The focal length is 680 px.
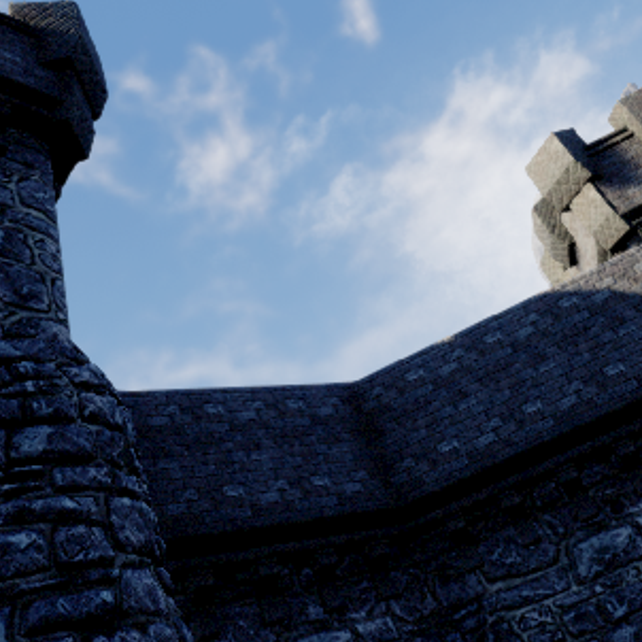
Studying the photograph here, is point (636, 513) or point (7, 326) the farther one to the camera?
point (636, 513)

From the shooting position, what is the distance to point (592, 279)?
1235cm

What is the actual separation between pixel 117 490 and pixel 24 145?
6049 mm

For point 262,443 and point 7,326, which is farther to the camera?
point 262,443

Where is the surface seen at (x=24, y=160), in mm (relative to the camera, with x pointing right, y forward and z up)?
(-4494, 10248, 2448)

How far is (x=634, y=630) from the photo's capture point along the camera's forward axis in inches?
397

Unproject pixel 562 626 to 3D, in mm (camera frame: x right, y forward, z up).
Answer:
(3652, 10435, -4594)

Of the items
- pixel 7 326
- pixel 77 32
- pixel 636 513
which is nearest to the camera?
pixel 7 326

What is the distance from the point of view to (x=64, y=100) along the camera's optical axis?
10.9 meters

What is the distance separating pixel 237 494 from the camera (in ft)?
34.6

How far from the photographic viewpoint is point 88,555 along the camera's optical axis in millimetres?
6376

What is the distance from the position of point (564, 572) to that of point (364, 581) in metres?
3.12

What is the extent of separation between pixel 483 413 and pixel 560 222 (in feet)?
35.2

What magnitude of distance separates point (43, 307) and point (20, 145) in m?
3.25

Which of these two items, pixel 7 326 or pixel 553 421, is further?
pixel 553 421

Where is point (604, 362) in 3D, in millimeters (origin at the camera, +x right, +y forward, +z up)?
(4823, 11573, -687)

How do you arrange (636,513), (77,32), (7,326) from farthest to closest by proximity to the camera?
(77,32), (636,513), (7,326)

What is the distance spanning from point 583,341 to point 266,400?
18.5 ft

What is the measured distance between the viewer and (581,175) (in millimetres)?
18082

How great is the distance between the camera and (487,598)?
36.0 feet

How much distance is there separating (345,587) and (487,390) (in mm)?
4115

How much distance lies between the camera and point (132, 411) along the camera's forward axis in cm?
1078

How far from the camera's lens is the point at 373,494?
455 inches
